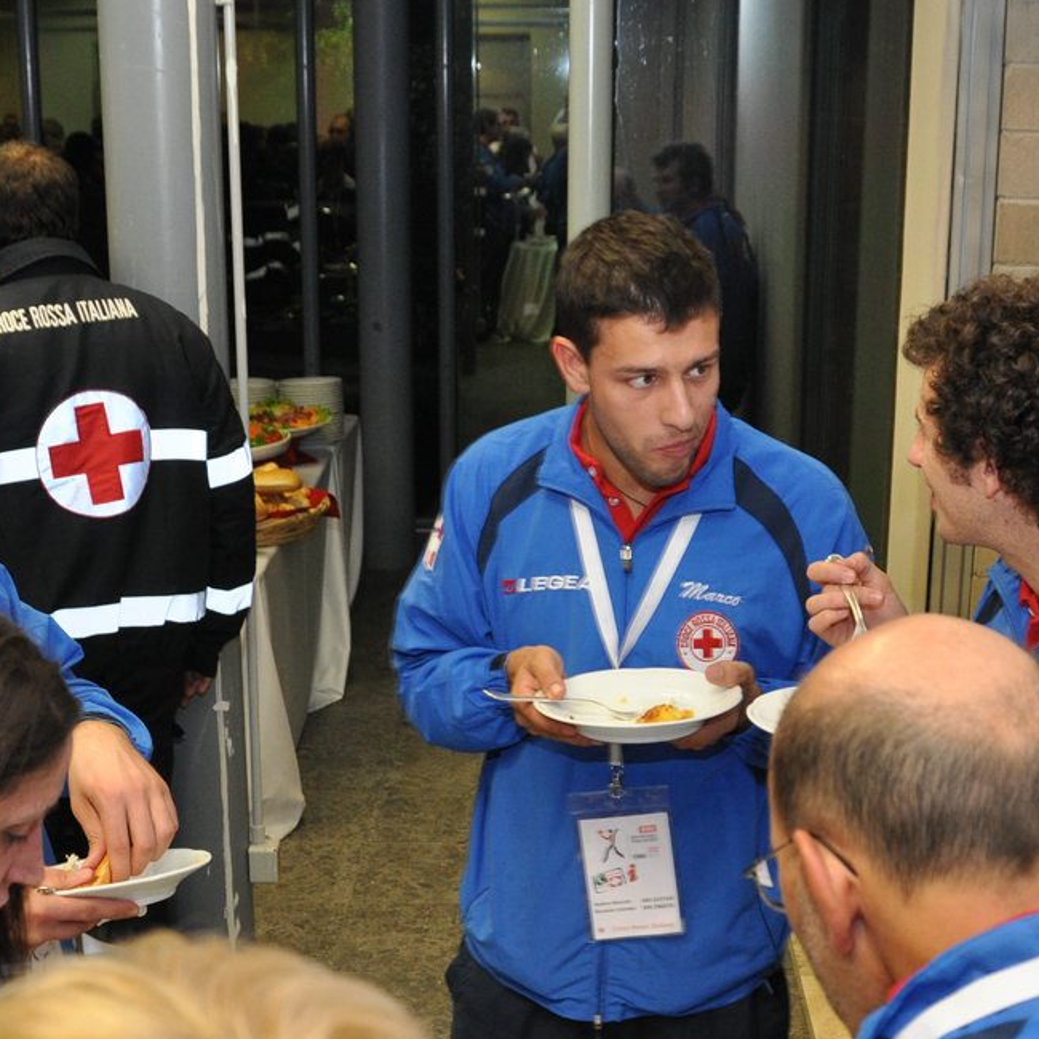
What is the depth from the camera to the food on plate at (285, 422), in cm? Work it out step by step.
Edge pixels: (247, 430), (334, 412)
True size across the line of sight: about 34.9 cm
Size in the image = sqrt((334 - 247)^2 + (430 - 412)^2) = 89 px
Focal length: about 1830 px
Depth = focal length * true size / size in the image = 1830 * 34.9 / 89 = 717.6 cm
